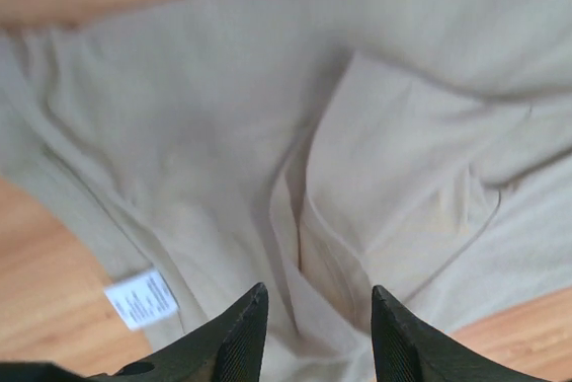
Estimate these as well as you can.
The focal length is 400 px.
The horizontal direction the cloth at pixel (x=434, y=149) must move in the image to reach the white care label is left.
Considering only the image's vertical axis, the way the cloth at pixel (x=434, y=149) lies from the white care label is up.
